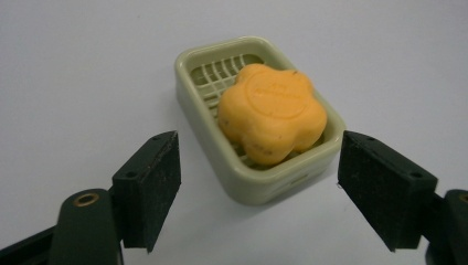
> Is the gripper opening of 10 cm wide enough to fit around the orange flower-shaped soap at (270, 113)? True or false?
true
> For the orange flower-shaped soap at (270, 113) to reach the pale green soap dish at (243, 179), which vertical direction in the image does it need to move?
down
